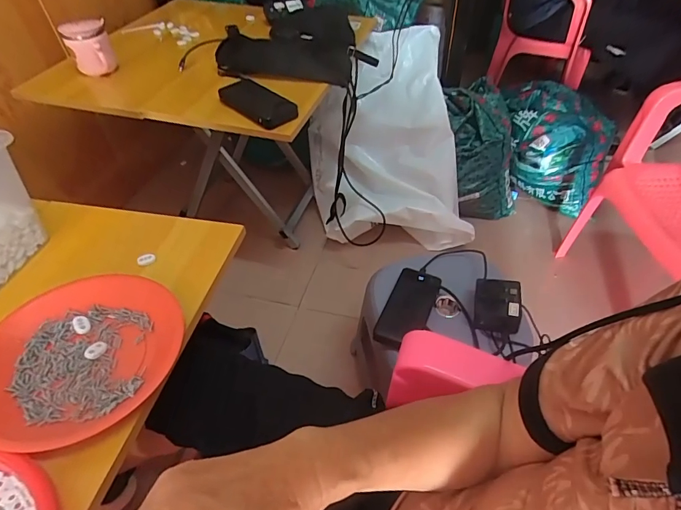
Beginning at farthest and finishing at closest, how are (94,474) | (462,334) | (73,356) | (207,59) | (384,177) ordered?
1. (384,177)
2. (207,59)
3. (462,334)
4. (73,356)
5. (94,474)

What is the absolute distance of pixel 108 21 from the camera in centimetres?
126.4

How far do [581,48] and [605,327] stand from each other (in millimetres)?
1222

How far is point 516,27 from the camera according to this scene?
1.251 metres

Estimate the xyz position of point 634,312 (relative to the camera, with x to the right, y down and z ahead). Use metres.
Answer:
(0.199, 0.039, 0.274)

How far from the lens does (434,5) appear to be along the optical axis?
135.9 cm

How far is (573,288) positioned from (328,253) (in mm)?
710

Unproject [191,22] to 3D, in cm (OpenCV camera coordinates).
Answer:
(-40.6, -63.8, 120.9)

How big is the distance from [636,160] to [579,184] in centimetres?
25.7

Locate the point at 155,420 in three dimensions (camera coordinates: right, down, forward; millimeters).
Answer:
(-248, 223, 576)

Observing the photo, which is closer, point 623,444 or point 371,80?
point 623,444

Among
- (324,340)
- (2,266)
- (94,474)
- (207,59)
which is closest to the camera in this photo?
(94,474)

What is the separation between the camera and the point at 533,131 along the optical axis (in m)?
1.096

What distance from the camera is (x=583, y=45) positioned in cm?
120.2

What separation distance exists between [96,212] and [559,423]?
0.598 meters

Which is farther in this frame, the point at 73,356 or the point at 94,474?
the point at 73,356

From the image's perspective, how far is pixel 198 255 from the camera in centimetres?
56.0

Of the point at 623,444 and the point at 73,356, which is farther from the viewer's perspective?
the point at 73,356

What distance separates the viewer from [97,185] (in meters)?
1.147

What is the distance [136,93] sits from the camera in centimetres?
87.9

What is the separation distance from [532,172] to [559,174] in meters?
0.069

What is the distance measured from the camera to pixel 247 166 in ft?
4.212
